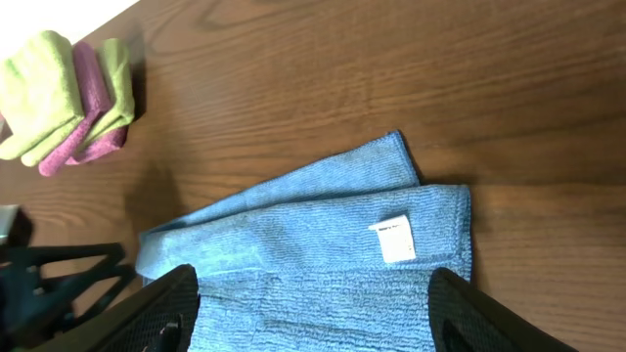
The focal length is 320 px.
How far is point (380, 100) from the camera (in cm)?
23.7
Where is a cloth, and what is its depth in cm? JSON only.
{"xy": [313, 255], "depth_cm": 23.0}
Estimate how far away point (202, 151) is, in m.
0.335
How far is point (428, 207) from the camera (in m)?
0.189
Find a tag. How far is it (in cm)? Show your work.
Position in the image: (393, 240)
Edges: (386, 215), (398, 261)
Size in the image = √((398 − 386)² + (261 − 215)²) = 48 px
Real size ≈ 2.9 cm
Distance from the camera = focal length × real size / size in the image = 320 × 2.9 / 48 = 19.3 cm
